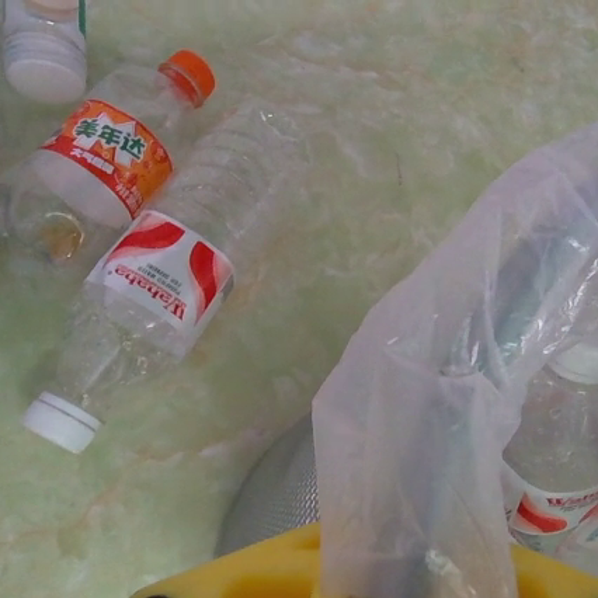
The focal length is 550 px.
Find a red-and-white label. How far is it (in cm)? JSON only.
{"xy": [162, 266], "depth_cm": 27.8}
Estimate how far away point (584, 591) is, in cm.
6.5
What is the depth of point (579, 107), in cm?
53.8
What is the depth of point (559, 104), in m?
0.527
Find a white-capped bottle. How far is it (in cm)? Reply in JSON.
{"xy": [153, 294], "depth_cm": 27.3}
